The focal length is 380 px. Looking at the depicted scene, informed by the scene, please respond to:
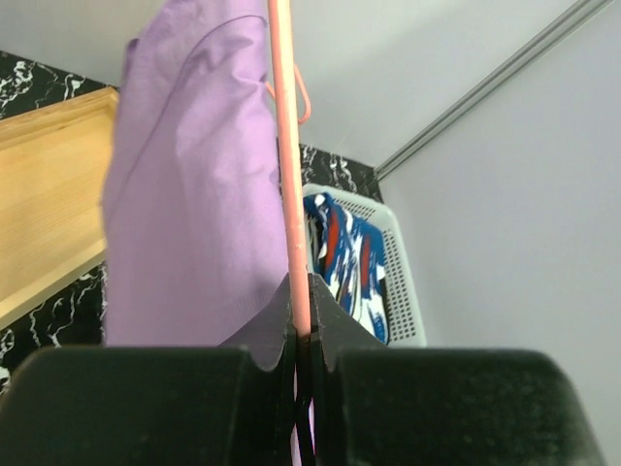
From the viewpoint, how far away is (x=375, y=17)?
687 mm

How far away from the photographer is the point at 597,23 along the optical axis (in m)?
0.708

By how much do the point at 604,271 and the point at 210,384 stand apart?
0.800 m

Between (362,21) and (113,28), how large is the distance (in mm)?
435

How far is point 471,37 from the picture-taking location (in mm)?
755

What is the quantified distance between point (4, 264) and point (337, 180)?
709 mm

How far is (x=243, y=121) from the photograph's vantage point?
0.165 metres

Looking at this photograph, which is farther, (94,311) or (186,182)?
(94,311)

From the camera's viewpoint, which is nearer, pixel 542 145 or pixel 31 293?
pixel 31 293

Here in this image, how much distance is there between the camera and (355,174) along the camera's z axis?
3.434ft

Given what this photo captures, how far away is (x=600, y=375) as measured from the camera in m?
0.627

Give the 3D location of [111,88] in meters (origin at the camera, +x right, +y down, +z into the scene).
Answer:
(-0.354, -0.260, 0.660)

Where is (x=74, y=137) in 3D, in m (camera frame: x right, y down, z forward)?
(-0.402, -0.168, 0.633)

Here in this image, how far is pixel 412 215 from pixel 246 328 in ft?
3.164

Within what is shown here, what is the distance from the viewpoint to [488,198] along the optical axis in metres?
0.838

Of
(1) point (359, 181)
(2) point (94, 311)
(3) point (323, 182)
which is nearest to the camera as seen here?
(2) point (94, 311)

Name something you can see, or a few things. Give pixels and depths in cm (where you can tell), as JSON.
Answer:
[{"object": "lilac shorts", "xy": [188, 184], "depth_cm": 16.8}, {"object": "pink hanger", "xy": [283, 146]}]

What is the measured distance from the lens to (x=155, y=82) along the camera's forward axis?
19.5 cm
